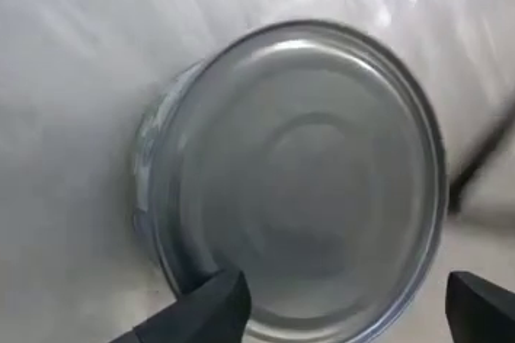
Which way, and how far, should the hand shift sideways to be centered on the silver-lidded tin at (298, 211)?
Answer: 1.1 cm left
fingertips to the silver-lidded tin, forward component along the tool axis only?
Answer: approximately 0.7 cm
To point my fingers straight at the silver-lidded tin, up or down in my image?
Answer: up
